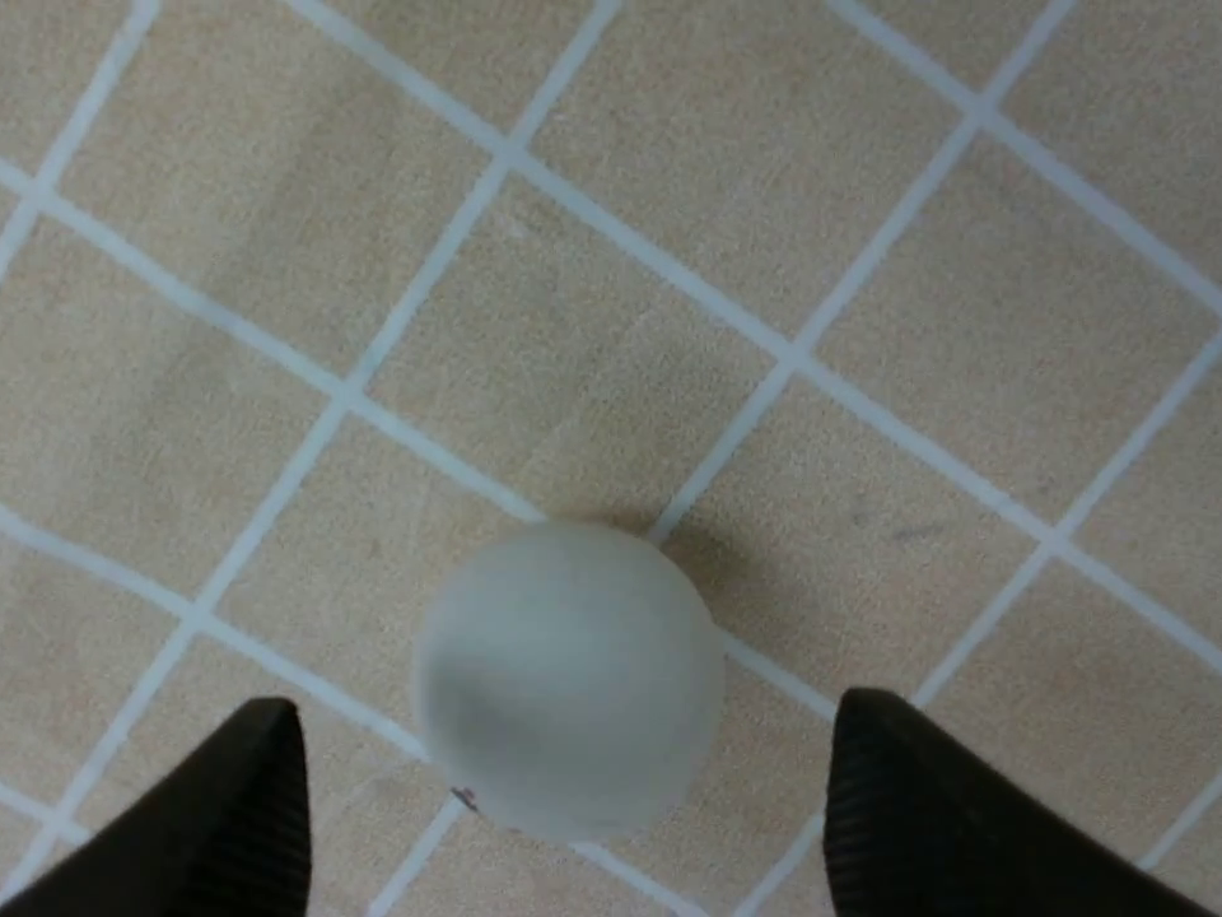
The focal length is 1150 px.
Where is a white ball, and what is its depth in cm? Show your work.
Pixel: (565, 683)
Edge pixels: (416, 662), (721, 703)
Size in the image = sqrt((721 - 416)**2 + (703 - 662)**2) = 308 px
Real size ~ 4.5 cm
Depth = focal length * real size / size in the image = 1150 * 4.5 / 308 = 16.8 cm
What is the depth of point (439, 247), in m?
0.155
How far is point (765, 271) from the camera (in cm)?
15.8
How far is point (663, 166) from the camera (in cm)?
15.4
